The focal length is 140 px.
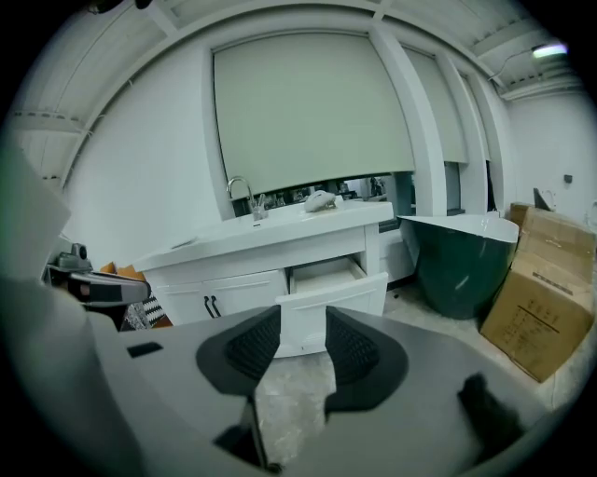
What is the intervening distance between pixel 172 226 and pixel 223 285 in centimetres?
83.6

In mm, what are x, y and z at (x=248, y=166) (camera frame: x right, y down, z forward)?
(-389, -543, 956)

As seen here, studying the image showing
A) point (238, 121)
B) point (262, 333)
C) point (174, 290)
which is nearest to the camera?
point (262, 333)

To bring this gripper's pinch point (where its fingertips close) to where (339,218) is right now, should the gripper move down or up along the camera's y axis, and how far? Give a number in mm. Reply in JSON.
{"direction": "up", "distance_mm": 107}

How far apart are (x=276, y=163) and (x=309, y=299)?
3.173 ft

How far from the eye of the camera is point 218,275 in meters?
0.448

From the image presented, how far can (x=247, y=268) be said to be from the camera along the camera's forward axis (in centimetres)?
44.4

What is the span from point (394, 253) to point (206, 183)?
1.416 m

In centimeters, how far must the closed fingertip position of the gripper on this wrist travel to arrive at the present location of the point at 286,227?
27.9

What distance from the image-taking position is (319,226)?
37.4 cm

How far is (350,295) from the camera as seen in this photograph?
0.328 meters

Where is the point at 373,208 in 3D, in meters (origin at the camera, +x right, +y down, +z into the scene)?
(0.205, -0.085, 0.364)

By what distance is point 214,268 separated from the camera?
1.440ft

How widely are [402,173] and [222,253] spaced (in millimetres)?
1780

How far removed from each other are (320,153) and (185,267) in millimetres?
1070

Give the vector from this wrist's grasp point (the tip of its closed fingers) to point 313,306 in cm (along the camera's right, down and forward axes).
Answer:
(4.1, 11.9, 22.5)

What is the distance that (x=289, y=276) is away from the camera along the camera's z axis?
53.4 centimetres

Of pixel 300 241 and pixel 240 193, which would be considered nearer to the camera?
pixel 300 241

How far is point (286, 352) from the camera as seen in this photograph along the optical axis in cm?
57.3

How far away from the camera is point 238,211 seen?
1.106 metres

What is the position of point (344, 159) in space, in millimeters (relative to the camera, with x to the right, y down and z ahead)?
(336, -598, 964)

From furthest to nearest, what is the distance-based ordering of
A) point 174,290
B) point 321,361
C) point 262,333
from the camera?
point 321,361 > point 174,290 > point 262,333

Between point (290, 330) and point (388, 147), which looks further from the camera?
point (388, 147)

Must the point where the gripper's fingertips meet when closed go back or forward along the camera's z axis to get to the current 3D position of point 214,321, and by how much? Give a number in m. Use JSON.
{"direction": "back", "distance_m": 0.047}

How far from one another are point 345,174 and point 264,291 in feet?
3.204

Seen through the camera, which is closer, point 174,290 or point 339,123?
point 174,290

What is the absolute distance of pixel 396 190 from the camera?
1327mm
